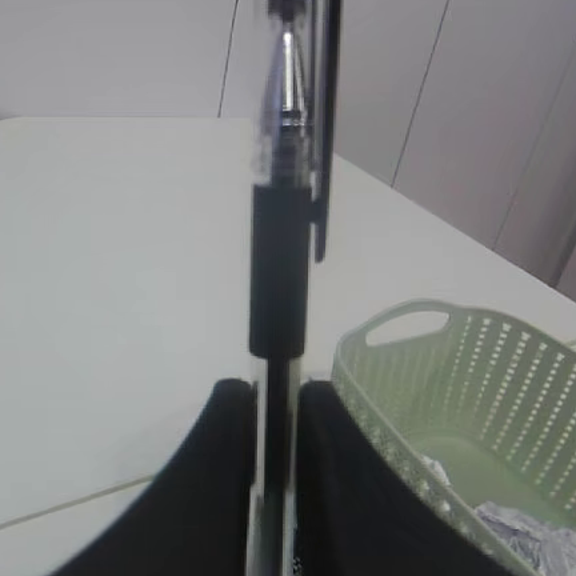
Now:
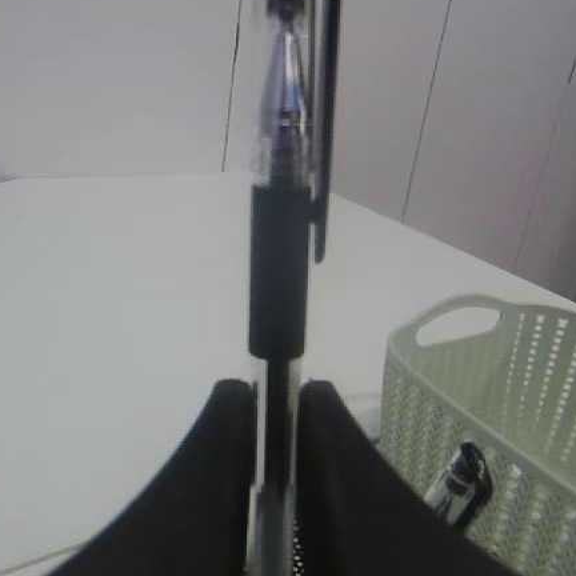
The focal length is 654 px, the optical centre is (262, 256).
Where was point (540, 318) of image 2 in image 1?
[486, 320]
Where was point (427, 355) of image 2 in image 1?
[375, 354]
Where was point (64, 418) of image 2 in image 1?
[43, 382]
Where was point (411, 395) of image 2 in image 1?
[350, 399]
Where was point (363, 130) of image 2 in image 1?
[363, 82]
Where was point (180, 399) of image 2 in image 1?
[152, 368]
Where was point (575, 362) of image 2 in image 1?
[514, 363]
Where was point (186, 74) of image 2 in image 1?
[185, 19]
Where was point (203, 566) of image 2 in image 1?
on the gripper
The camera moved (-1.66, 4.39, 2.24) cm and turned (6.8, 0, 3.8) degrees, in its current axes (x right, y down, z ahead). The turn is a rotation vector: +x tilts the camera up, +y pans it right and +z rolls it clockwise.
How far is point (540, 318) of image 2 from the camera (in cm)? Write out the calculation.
Match in image 1: (486, 320)
Lens distortion: small
With the camera's turn undone = (486, 320) rotated by (-6.8, 0, -3.8) degrees = (496, 384)
Shift in y = 384 - 318 = 66 px
Pixels from centre = 384 - 256 = 128 px
Depth = (focal length * move down - pixels from centre * move ahead) / shift = (654 * 4.39 - 128 * 2.24) / 66 = (2871.06 - 286.72) / 66 = 2584.34 / 66 = 39.2 cm
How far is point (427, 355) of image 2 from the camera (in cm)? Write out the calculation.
Match in image 1: (375, 354)
Lens distortion: small
With the camera's turn undone = (375, 354) rotated by (-6.8, 0, -3.8) degrees = (387, 427)
Shift in y = 427 - 355 = 72 px
Pixels from centre = 427 - 256 = 171 px
Depth = (focal length * move down - pixels from centre * move ahead) / shift = (654 * 4.39 - 171 * 2.24) / 72 = (2871.06 - 383.04) / 72 = 2488.02 / 72 = 34.6 cm
